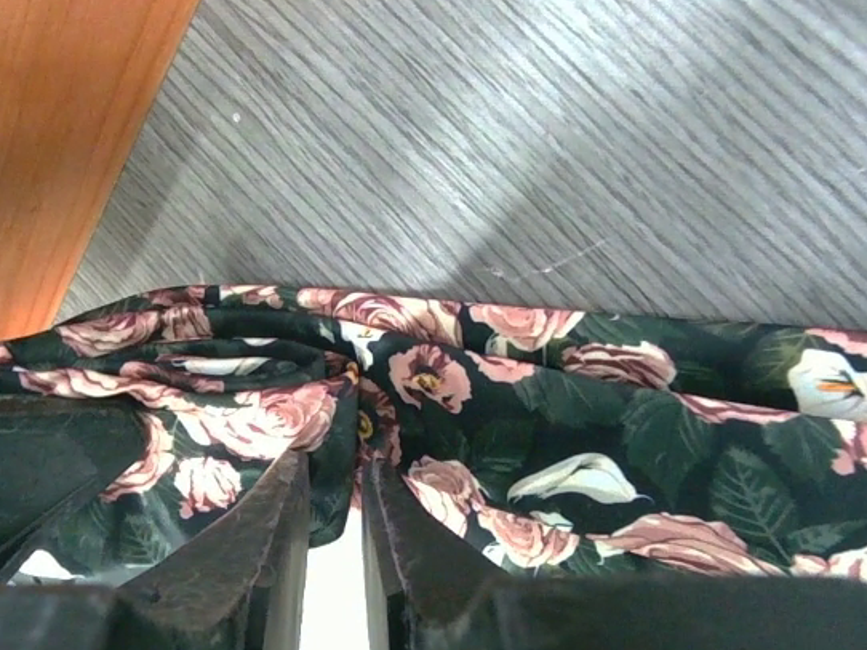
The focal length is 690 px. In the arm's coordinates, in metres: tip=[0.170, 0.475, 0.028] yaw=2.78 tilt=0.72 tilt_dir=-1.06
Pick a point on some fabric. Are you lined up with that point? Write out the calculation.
Fabric: pixel (611, 444)
Going straight down, the gripper lands at: (332, 468)
Gap right in the image ~ 0.054 m
Gap up in the image ~ 0.023 m
Image right, in the arm's axes = (cos(yaw), sin(yaw)) = (cos(2.78), sin(2.78)) = (-0.935, 0.354)
Image up, in the arm's axes = (-sin(yaw), cos(yaw)) = (-0.354, -0.935)
Move = gap right * image right + gap up * image up = 0.054 * (-0.935, 0.354) + 0.023 * (-0.354, -0.935) = (-0.059, -0.002) m
New position = tip + move = (0.170, 0.475) + (-0.059, -0.002) = (0.111, 0.473) m
Length of the move = sqrt((-0.059)**2 + (-0.002)**2) = 0.059 m
Lined up (within 0.02 m)? 0.059 >= 0.02, so no
